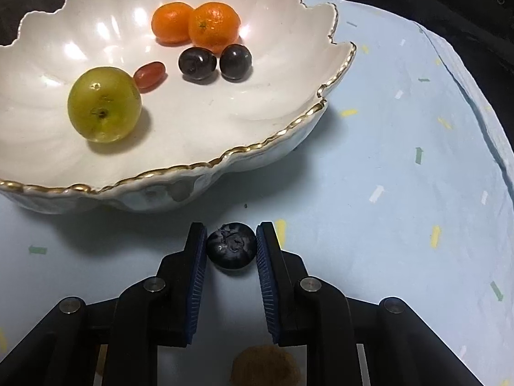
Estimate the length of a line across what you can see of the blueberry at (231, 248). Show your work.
Physical size ≈ 2.2 cm
Edge pixels: (227, 223), (235, 270)
Size in the image = √((235 − 227)² + (270 − 223)²) = 48 px
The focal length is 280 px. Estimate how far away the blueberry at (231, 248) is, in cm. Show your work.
Distance = focal length × physical size ÷ size in the image = 280 × 2.2 ÷ 48 = 12.8 cm
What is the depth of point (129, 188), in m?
0.08
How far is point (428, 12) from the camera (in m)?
0.33
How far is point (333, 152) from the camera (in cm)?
17.8
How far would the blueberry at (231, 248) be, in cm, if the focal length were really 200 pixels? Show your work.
Distance = focal length × physical size ÷ size in the image = 200 × 2.2 ÷ 48 = 9.2 cm
